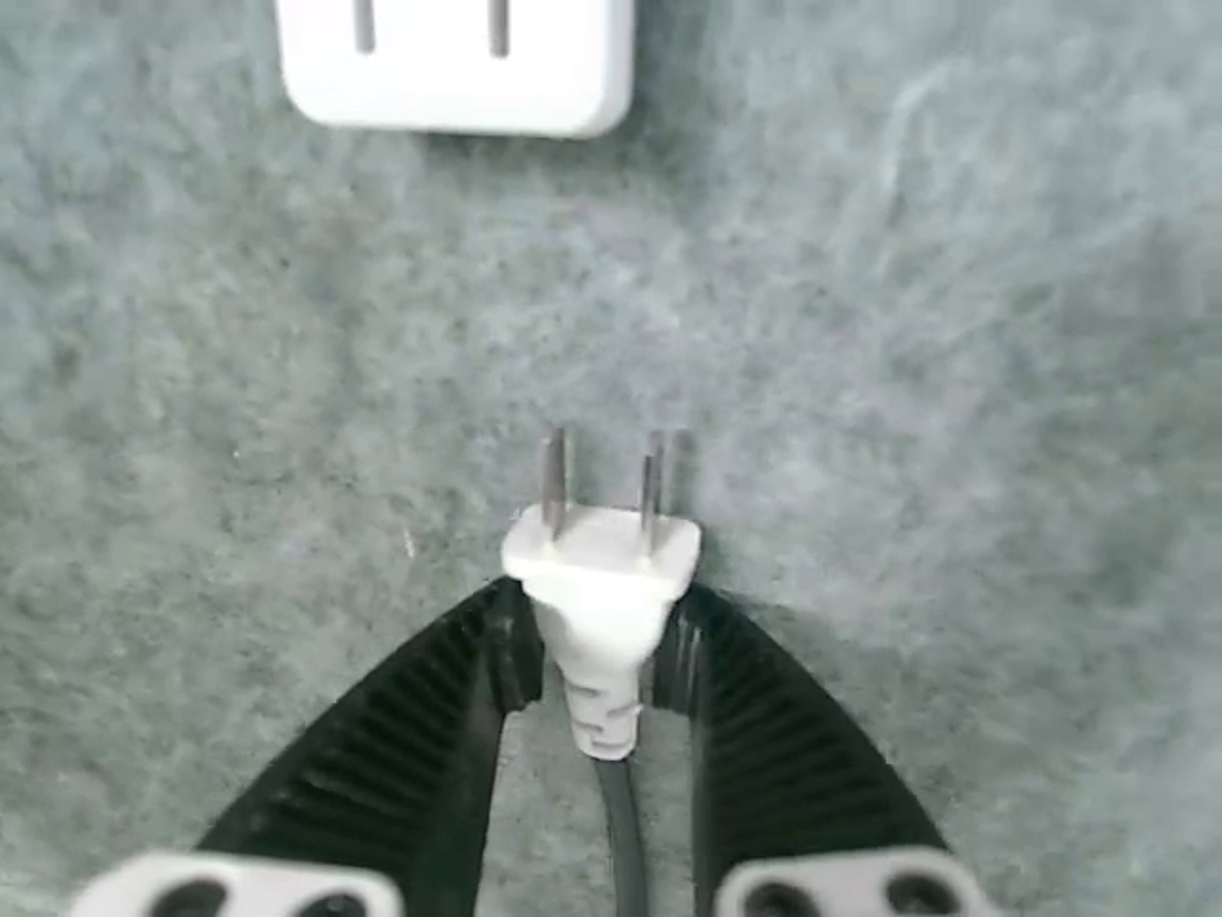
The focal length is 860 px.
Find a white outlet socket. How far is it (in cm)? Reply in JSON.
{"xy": [455, 58], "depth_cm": 7.4}
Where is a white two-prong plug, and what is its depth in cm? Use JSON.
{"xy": [602, 558], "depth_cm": 10.9}
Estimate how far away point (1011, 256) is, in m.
0.095
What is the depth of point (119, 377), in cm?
11.5
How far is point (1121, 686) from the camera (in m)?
0.118
